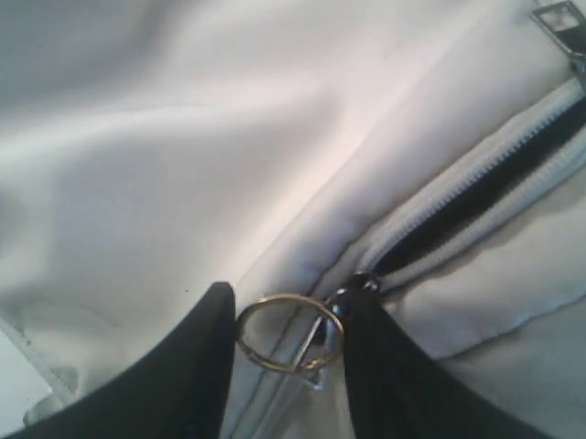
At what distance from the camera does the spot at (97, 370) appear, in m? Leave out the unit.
0.191
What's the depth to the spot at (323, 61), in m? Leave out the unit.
0.180
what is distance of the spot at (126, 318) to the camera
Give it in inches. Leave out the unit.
7.7
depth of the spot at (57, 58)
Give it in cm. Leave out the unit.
22.1
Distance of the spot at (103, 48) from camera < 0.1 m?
No.
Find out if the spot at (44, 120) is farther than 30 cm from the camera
No.
